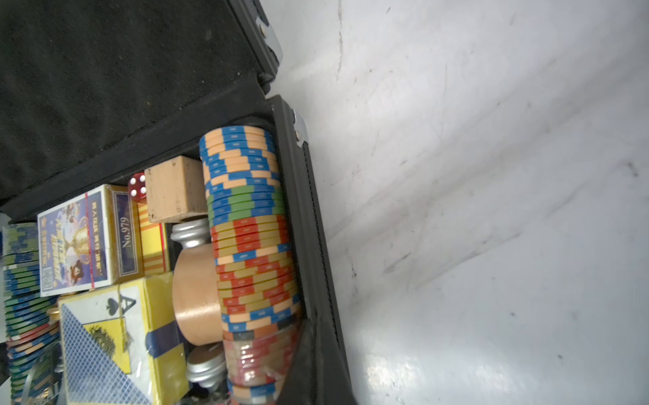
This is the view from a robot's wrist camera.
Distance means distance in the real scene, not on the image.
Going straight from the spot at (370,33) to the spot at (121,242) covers 193 mm.
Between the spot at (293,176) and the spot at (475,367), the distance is 117 mm.
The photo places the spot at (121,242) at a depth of 144 mm.
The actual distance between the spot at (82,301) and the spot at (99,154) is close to 89 mm.
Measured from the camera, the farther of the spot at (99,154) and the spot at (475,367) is the spot at (99,154).
